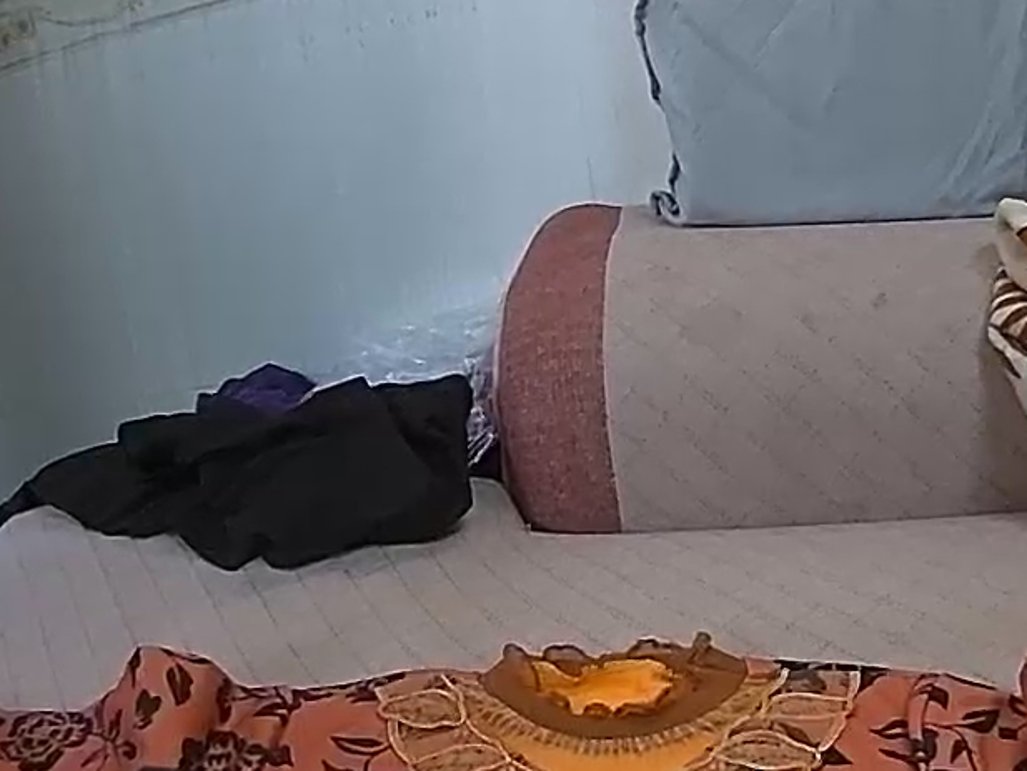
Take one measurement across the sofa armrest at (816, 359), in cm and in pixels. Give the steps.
True span: about 42.3 cm
Edges: (491, 374), (992, 351)
Apparent span = sqrt((992 - 491)^2 + (374 - 351)^2) = 502 px
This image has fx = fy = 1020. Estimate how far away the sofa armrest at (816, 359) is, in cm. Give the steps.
Distance = focal length * true span / apparent span = 1020 * 42.3 / 502 = 85.9 cm
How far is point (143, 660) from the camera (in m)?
0.559
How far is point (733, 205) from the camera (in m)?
0.912
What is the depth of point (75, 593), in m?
0.764
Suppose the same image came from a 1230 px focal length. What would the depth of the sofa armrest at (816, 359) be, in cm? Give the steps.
Distance = focal length * true span / apparent span = 1230 * 42.3 / 502 = 103.6 cm
